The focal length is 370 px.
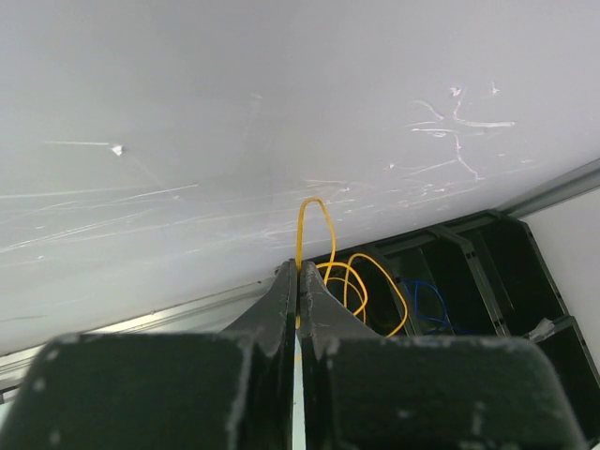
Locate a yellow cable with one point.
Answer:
[300, 234]

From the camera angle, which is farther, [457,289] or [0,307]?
[457,289]

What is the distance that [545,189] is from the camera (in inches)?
19.48

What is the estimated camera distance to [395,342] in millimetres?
34

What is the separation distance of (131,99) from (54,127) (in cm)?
2.0

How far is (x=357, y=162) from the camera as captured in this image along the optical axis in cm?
18.1

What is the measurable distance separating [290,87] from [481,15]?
0.056 meters

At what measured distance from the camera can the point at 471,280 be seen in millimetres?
465

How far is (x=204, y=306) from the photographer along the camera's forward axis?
0.440 metres

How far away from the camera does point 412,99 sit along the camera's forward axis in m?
0.134

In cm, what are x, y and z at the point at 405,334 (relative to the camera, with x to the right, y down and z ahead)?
(11.5, 12.0, 41.1)

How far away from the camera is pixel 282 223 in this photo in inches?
9.94

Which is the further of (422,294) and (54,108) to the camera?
(422,294)

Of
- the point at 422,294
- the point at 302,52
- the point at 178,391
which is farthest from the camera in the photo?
the point at 422,294

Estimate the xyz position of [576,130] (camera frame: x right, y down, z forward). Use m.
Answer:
(0.195, -0.070, 0.260)

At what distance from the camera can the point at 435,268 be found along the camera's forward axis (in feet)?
1.713

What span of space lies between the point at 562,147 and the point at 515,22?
245 mm

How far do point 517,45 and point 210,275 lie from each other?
0.298 meters
